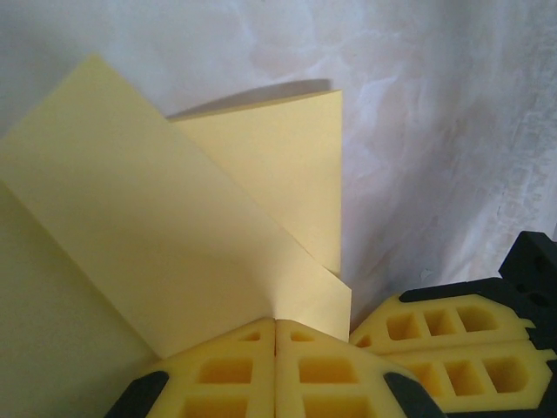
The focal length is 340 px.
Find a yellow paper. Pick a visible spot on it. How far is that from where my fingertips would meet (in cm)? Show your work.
Where the fingertips would meet: at (275, 336), depth ≈ 9.4 cm
Yellow paper: at (177, 246), depth ≈ 6.8 cm
Ahead = object depth − fingertip depth = 6.8 − 9.4 = -2.6 cm
Right of the fingertips ≈ -2.0 cm
Down from the fingertips ≈ -2.8 cm
Total distance = √(ahead² + right² + down²) = √((-2.6)² + (-2.0)² + (-2.8)²) = 4.3 cm
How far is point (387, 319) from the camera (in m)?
0.124
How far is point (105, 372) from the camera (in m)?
0.065
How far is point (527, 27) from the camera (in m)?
0.189
